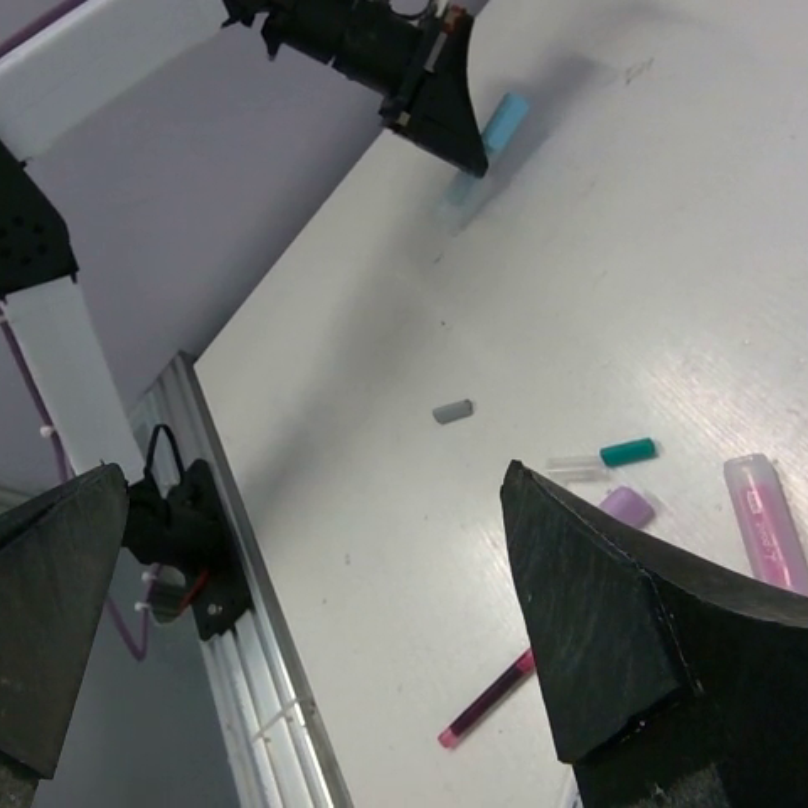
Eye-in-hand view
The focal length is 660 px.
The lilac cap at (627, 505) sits thirty-one centimetres from the gripper's fingertips.
